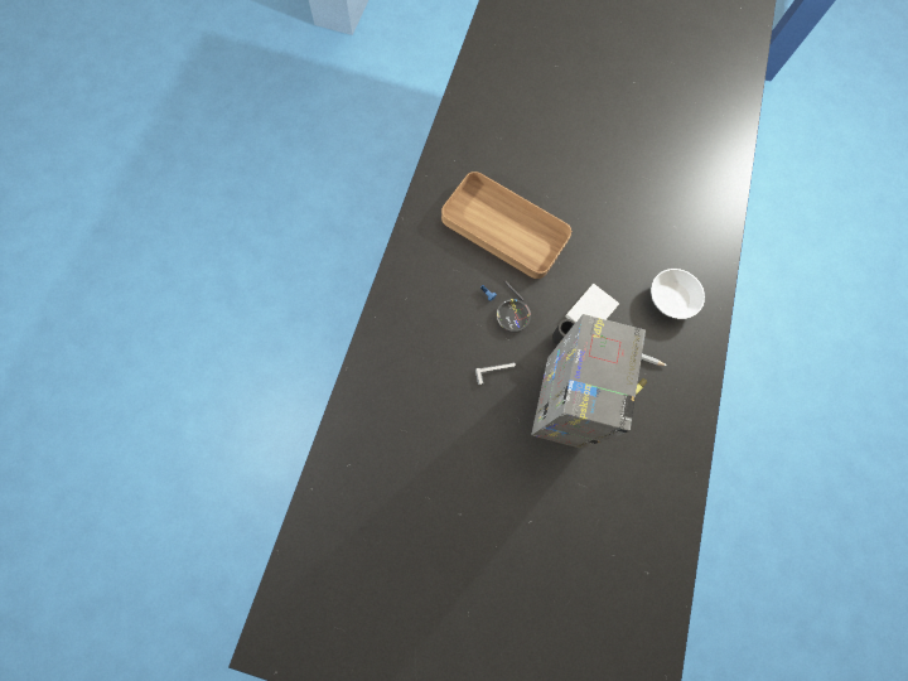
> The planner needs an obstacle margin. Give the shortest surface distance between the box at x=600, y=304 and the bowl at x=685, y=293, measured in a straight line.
2 inches.
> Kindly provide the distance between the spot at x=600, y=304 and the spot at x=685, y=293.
6 inches.
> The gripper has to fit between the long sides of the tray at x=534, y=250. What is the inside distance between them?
4 inches.
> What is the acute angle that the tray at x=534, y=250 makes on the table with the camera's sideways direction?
33 deg.
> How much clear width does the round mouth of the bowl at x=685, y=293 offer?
3 inches.
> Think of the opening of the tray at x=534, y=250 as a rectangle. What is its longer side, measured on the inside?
8 inches.
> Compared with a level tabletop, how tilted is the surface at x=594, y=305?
0 deg.
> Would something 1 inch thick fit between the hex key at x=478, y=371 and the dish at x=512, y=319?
Yes.
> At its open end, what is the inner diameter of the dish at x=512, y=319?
2 inches.
